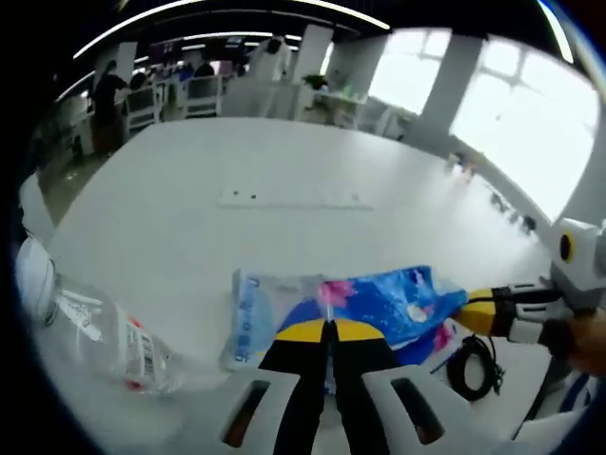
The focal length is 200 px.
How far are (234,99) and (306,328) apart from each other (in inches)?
47.27

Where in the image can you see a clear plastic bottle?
(98, 332)

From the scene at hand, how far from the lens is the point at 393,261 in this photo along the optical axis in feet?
0.962

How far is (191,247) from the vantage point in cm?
24.5

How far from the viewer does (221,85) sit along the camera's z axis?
1703 millimetres

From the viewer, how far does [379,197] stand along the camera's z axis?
43.1 cm

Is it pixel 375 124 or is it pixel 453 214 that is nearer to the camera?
pixel 453 214

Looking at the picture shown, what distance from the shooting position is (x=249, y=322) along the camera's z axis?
17.5cm

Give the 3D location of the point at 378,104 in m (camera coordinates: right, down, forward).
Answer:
(0.977, -1.696, 2.247)

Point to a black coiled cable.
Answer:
[474, 365]

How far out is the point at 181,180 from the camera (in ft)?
1.152

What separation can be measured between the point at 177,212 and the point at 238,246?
0.132 meters

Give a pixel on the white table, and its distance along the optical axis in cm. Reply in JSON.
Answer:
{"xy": [283, 151], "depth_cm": 51.5}

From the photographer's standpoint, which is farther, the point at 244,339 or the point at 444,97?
the point at 444,97

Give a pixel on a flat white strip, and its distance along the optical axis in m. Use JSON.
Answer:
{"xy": [288, 200], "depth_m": 0.358}

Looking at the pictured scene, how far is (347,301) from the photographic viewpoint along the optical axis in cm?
13.8

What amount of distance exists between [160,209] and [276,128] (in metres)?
0.523

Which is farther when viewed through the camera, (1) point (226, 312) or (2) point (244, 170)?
(2) point (244, 170)

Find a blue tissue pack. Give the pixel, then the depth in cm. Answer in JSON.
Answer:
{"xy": [379, 304], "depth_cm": 13.9}

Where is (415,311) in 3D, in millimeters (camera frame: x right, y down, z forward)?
(90, 69, 136)

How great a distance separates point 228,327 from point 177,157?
1.439ft

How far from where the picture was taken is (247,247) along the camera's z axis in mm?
265
